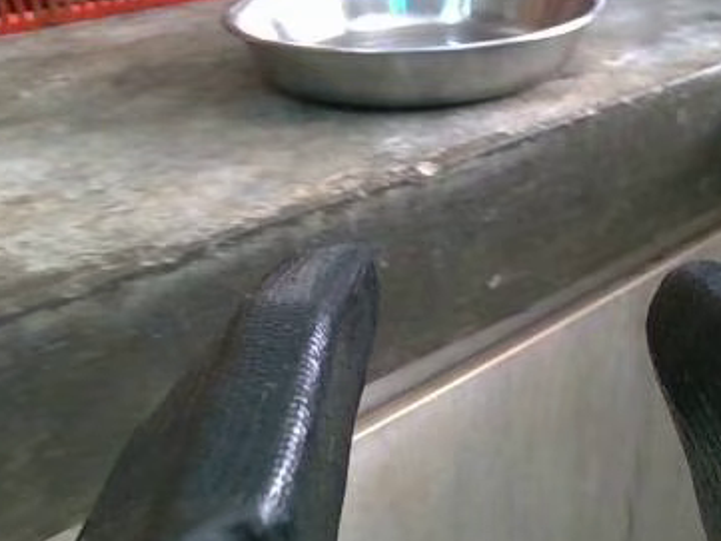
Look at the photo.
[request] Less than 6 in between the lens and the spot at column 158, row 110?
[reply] No.
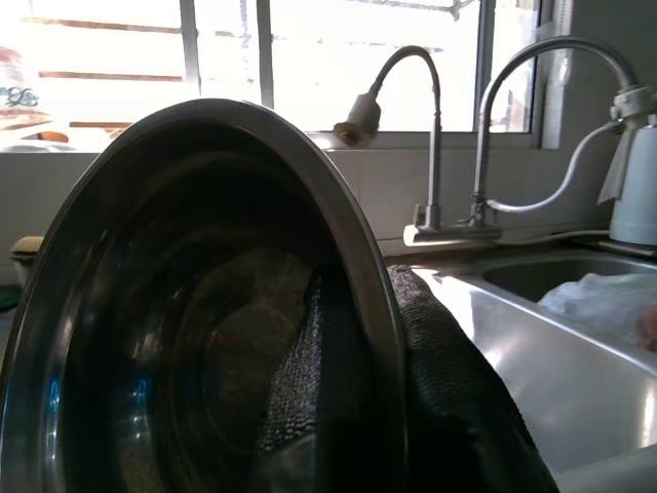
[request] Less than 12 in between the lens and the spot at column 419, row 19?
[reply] No.
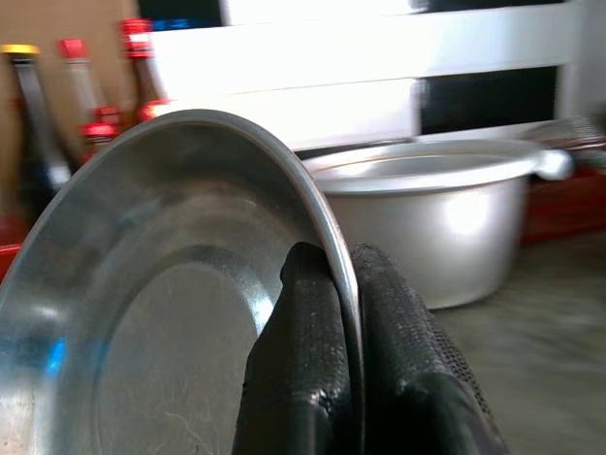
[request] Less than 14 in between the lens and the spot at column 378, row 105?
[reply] No.
